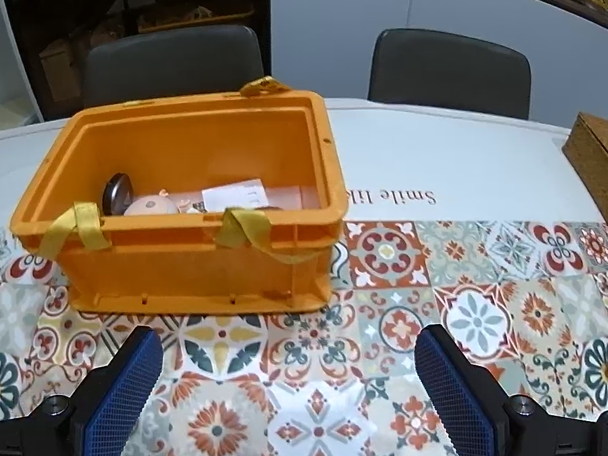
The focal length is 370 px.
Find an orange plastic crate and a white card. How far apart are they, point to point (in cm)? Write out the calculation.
Orange plastic crate: pixel (162, 264), depth ≈ 30.9 cm
White card: pixel (248, 195), depth ≈ 43.8 cm
Gap in the image plane ≈ 9.6 cm
Depth gap = 43.8 - 30.9 = 12.9 cm
Straight-line distance = sqrt(gap in the image plane^2 + depth gap^2) = sqrt(9.6^2 + 12.9^2) = 16.1 cm
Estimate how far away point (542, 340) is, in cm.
34.1
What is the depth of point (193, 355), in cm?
34.1
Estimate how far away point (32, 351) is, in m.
0.326
